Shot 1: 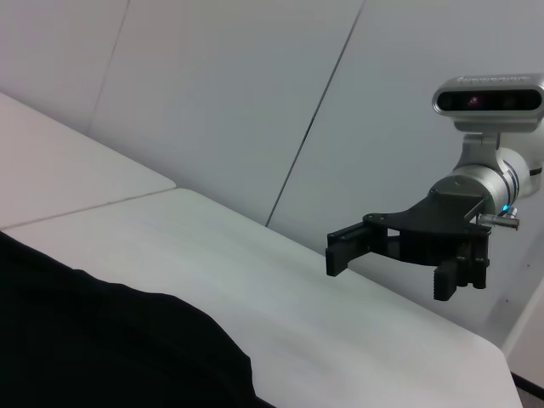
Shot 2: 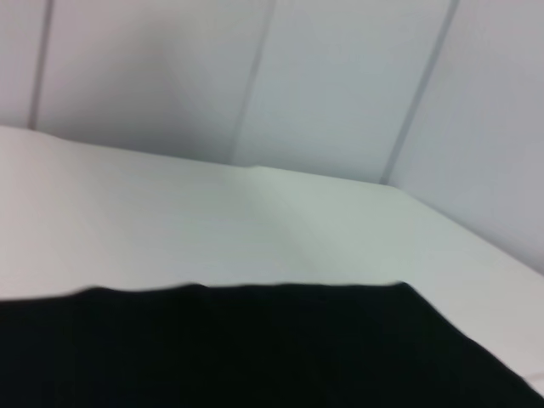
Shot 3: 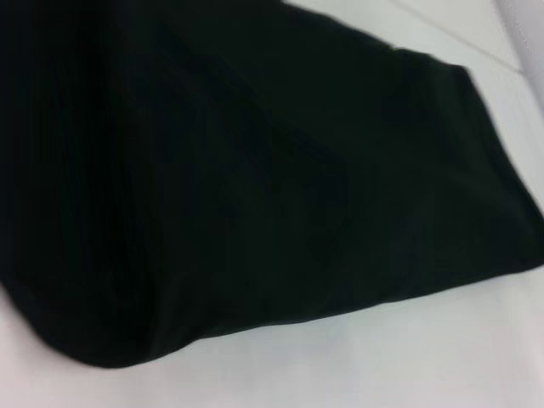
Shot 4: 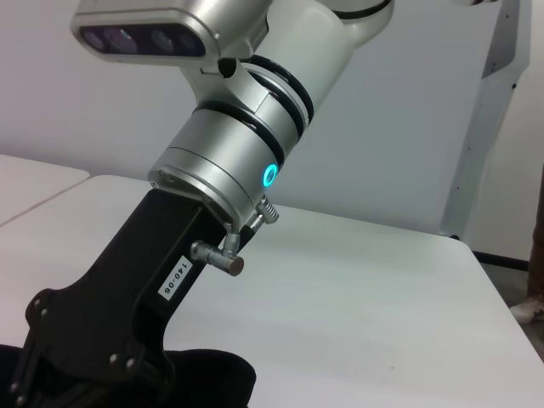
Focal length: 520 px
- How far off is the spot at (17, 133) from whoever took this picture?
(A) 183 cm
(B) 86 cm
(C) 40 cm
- (B)
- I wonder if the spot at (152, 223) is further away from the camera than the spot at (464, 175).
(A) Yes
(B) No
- (B)
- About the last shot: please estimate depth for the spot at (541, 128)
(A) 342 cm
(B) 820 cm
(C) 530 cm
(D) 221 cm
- (D)
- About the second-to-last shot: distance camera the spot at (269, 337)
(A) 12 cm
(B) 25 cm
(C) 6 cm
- (B)
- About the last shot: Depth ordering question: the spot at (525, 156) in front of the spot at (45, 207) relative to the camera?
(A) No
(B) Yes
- (A)
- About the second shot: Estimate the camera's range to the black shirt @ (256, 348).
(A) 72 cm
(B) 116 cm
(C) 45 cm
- (C)
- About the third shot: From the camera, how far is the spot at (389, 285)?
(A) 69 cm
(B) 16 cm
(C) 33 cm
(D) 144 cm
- (C)
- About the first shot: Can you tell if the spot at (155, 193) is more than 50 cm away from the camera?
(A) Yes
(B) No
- (A)
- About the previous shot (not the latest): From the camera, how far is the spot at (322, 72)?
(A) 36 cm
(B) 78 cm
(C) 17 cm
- (A)
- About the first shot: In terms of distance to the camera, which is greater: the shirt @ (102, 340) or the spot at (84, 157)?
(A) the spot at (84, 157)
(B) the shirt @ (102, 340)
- (A)
